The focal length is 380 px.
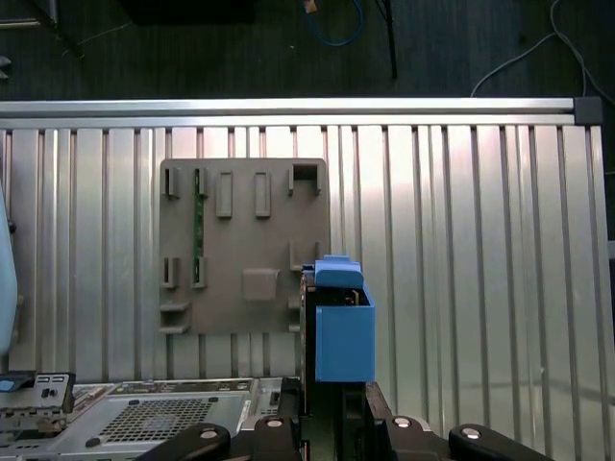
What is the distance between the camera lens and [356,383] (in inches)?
5.12

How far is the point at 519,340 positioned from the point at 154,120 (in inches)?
21.53

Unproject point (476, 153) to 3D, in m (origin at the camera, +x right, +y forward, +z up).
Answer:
(0.224, 0.502, 0.109)

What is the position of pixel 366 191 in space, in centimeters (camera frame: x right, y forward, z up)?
(7.6, 49.0, 5.6)

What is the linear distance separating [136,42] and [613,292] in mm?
1493

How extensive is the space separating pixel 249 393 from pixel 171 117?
0.35 m

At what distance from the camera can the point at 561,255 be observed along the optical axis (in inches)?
19.51

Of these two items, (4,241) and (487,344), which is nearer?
(4,241)

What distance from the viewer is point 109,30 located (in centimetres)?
131.2

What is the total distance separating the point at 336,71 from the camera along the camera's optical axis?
1340mm

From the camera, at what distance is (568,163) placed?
1.651ft

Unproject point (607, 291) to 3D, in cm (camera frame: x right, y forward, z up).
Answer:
(39.6, 49.5, -7.5)

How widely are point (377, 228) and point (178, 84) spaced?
110.7 centimetres

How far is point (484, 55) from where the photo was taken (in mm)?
1375

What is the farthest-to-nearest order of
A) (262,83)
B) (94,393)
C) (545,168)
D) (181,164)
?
(262,83)
(545,168)
(181,164)
(94,393)

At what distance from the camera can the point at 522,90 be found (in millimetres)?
1372

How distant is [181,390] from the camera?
0.42m

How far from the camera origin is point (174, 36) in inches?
51.97

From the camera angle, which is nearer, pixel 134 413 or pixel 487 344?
pixel 134 413

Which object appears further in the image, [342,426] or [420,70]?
[420,70]

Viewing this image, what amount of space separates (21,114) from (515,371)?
711 mm

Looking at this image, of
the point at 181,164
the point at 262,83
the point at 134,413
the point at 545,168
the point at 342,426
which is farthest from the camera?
the point at 262,83

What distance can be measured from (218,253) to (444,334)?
0.996 feet
